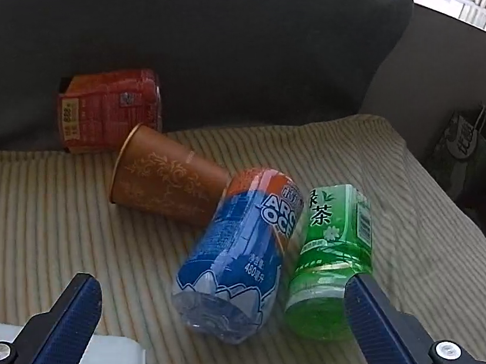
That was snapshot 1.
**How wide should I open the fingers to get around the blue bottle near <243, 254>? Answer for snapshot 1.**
2in.

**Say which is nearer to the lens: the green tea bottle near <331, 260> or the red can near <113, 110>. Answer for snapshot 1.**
The green tea bottle.

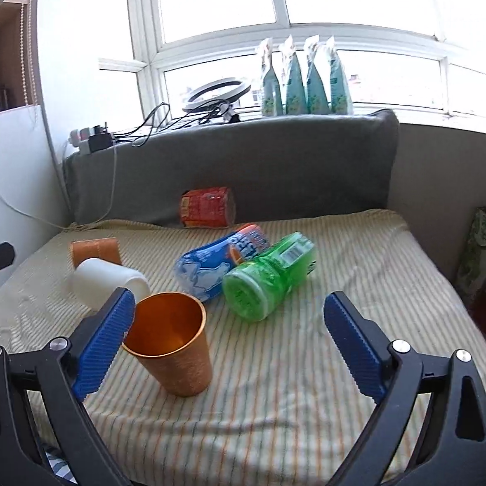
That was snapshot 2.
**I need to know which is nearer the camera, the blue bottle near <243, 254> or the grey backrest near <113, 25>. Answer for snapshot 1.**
The blue bottle.

